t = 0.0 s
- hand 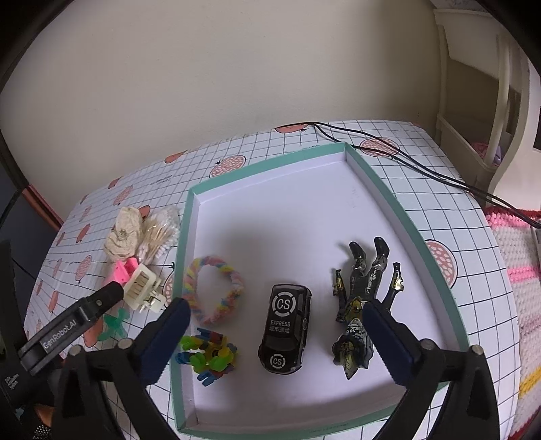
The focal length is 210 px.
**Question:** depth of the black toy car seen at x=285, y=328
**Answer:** The black toy car seen at x=285, y=328 sits about 5.2 inches away.

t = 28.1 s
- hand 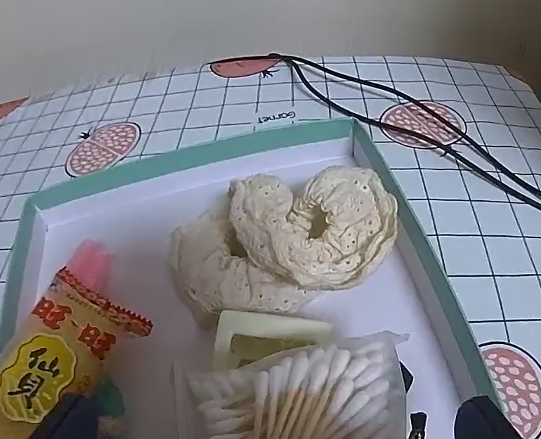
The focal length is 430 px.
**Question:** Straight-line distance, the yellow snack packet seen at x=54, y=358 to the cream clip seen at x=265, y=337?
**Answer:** I'd say 3.5 inches.

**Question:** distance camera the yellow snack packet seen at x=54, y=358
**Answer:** 6.1 inches.

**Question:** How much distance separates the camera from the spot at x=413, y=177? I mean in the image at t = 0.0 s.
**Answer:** The depth is 8.9 inches.

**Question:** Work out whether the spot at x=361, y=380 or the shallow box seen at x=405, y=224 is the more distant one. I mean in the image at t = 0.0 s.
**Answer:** The shallow box seen at x=405, y=224 sits farther back.

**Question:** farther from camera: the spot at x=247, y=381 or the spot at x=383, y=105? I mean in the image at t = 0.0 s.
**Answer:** The spot at x=383, y=105 lies farther out.

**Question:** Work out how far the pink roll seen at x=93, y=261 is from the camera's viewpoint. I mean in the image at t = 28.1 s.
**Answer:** About 9.0 inches.

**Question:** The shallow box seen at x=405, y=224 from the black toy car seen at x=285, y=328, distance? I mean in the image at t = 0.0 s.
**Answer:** Straight line: 5.5 inches.

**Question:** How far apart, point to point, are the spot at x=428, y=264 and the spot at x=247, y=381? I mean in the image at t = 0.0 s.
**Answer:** That's roughly 7.0 inches.

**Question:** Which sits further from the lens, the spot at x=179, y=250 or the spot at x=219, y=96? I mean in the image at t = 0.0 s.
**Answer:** The spot at x=219, y=96 is further away.

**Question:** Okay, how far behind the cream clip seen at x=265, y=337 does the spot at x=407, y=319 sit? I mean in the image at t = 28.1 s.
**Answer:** Approximately 1.2 inches.

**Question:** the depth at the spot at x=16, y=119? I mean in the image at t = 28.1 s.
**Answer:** Roughly 16.0 inches from the viewpoint.

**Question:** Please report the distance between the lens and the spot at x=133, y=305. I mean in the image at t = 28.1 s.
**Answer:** I'd say 9.0 inches.

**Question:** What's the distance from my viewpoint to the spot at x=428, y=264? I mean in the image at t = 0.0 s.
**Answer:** That's 5.4 inches.

